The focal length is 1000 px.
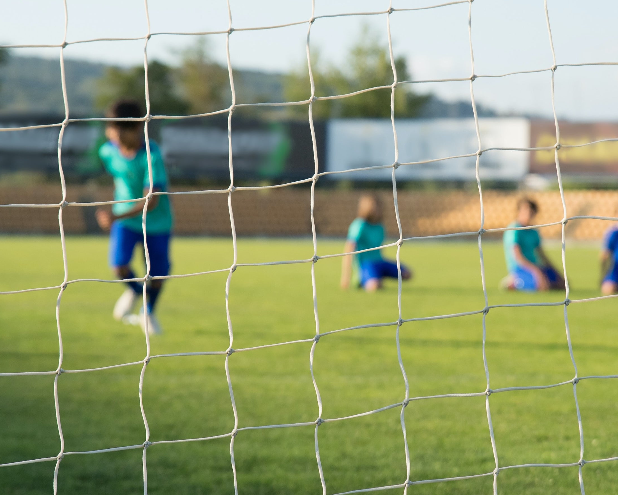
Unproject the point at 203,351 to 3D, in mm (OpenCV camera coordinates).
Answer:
(-750, 736, 7185)

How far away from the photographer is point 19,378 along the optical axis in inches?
226

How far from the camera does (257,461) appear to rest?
389 centimetres

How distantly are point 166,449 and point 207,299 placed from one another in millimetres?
7091

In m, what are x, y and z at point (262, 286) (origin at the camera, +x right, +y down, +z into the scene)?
(-0.60, 0.50, 12.97)

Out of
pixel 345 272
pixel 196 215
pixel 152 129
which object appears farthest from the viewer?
pixel 196 215

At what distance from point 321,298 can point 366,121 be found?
2951cm

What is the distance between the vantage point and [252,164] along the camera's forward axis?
38.0m

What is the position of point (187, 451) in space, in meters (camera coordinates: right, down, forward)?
(-0.49, 0.82, 4.07)

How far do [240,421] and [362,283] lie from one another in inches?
321

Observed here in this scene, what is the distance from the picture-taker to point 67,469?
12.4ft

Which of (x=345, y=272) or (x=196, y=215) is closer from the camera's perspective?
(x=345, y=272)

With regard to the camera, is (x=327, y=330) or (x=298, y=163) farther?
(x=298, y=163)

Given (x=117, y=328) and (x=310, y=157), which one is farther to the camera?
(x=310, y=157)

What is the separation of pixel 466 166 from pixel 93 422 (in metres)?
36.2

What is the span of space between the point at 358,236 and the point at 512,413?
713 cm

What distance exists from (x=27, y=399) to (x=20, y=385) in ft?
1.32

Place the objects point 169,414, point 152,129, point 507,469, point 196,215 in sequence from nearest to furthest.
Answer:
point 507,469
point 169,414
point 152,129
point 196,215

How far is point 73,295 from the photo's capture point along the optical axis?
35.7ft

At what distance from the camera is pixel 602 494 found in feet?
11.4

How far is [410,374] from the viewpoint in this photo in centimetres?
595

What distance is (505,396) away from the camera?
5.24 m

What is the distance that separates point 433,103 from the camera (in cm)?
7158
